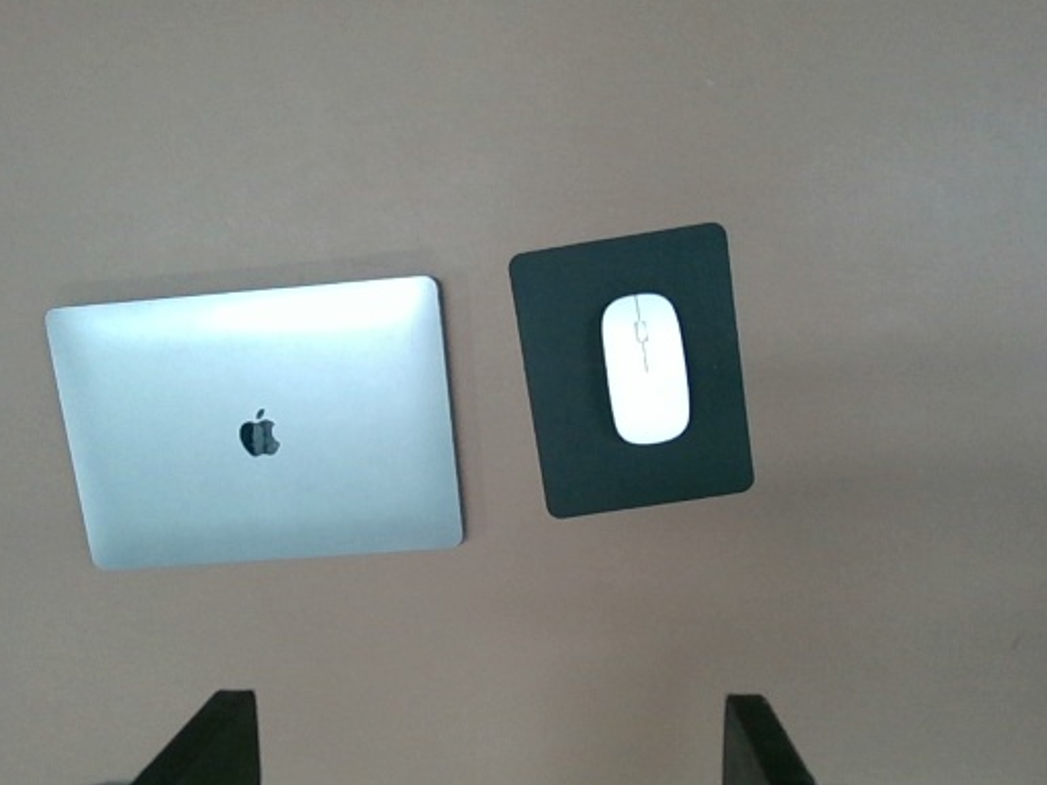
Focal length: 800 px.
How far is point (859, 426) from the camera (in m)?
0.618
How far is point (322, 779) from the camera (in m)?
0.683
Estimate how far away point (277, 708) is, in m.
0.671
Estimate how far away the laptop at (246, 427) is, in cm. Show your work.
Physical size ~ 30.3 cm
Edge pixels: (71, 443), (448, 410)
Apparent size = sqrt((448 - 71)**2 + (443 - 410)**2) = 378 px
Distance from the camera = focal length * physical size / apparent size = 800 * 30.3 / 378 = 64.1 cm
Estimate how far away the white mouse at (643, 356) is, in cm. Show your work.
Physical size ~ 10.9 cm
Edge pixels: (636, 296), (655, 442)
Apparent size = sqrt((655 - 636)**2 + (442 - 296)**2) = 147 px
Distance from the camera = focal length * physical size / apparent size = 800 * 10.9 / 147 = 59.3 cm
